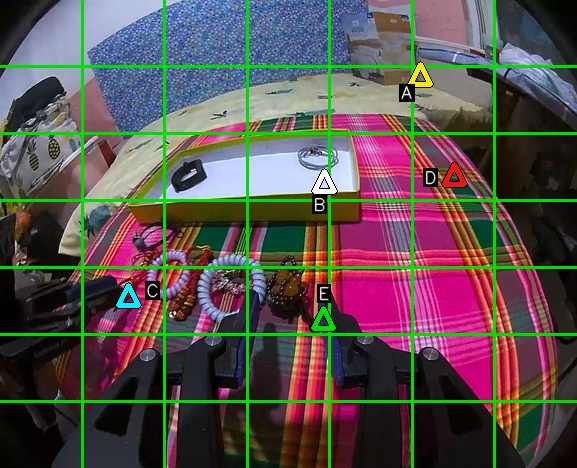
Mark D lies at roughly 22.0 cm from the camera.
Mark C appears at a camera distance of 17.8 cm.
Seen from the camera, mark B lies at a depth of 24.2 cm.
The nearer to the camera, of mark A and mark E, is mark E.
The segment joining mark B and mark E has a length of 17.6 cm.
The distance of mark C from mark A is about 171.9 cm.
